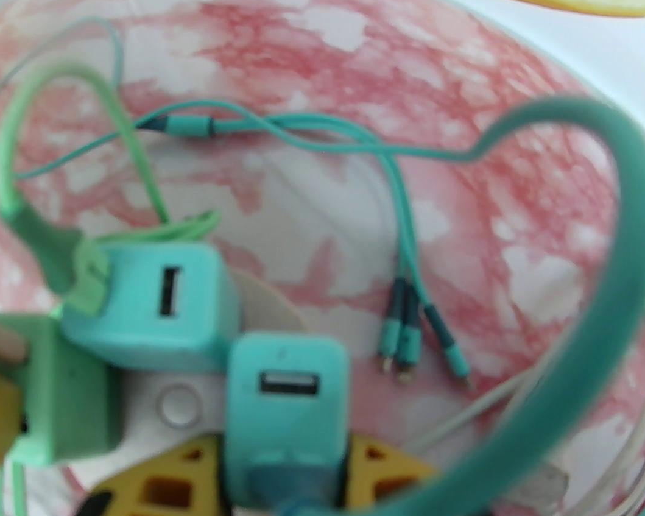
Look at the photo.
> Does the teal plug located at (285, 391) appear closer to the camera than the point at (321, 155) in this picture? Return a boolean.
True
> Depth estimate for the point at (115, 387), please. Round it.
11 centimeters.
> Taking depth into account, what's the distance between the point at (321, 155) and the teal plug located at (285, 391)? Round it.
13 centimeters.
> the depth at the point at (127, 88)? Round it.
19 centimeters.
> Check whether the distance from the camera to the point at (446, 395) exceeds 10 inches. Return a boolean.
False
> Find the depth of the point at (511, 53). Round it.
23 centimeters.
